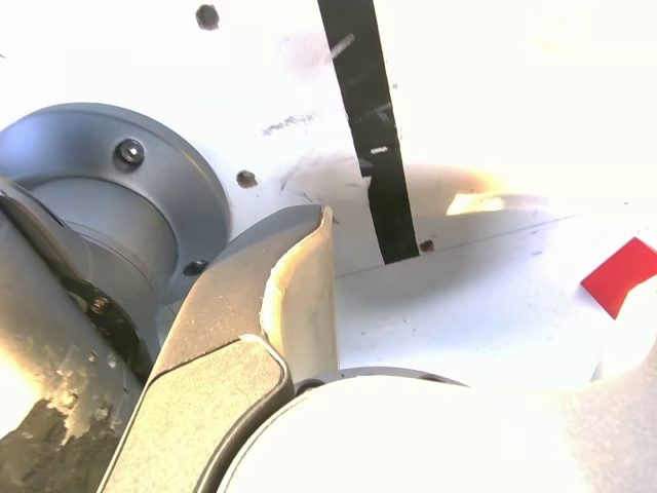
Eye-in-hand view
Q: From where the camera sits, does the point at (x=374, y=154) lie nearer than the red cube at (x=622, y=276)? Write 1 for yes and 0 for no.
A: 1
